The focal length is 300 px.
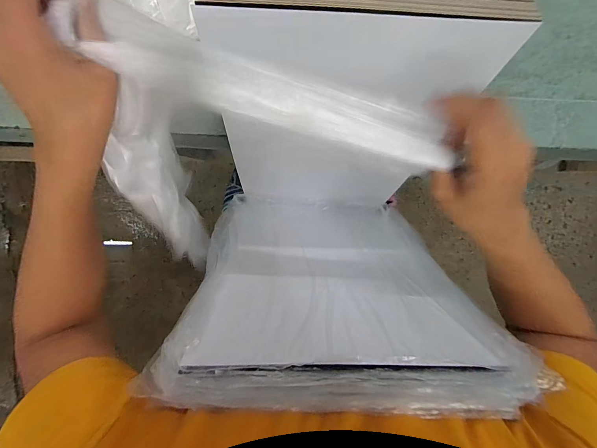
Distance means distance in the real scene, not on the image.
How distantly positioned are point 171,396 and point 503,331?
0.266 metres

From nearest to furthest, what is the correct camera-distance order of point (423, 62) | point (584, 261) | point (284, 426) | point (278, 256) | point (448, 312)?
point (284, 426), point (423, 62), point (448, 312), point (278, 256), point (584, 261)

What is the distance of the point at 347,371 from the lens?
224mm

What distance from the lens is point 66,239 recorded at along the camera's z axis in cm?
26.3

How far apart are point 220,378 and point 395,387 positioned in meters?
0.127

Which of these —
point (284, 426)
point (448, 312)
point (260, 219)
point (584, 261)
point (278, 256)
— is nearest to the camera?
point (284, 426)

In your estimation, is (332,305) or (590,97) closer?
(332,305)

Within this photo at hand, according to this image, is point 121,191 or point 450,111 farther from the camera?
point 121,191

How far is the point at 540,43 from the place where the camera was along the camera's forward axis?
1.310 feet

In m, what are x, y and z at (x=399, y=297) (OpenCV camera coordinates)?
(0.102, 0.075, 0.305)

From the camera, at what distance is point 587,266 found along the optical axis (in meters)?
1.342

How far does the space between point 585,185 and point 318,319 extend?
1.517m

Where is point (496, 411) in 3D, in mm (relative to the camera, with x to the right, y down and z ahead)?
(148, 140, 225)

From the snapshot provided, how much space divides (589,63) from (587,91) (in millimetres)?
35

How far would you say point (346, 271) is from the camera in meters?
0.352

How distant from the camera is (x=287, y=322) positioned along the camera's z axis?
26.9 cm

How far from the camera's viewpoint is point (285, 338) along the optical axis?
25.0 centimetres

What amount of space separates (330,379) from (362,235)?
0.259m

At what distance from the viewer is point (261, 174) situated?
51.2 cm

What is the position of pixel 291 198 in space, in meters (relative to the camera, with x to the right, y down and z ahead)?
(-0.012, -0.046, 0.536)

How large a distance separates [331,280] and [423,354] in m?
0.124

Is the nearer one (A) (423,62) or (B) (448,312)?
(A) (423,62)

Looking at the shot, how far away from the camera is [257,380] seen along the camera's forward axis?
0.221 metres
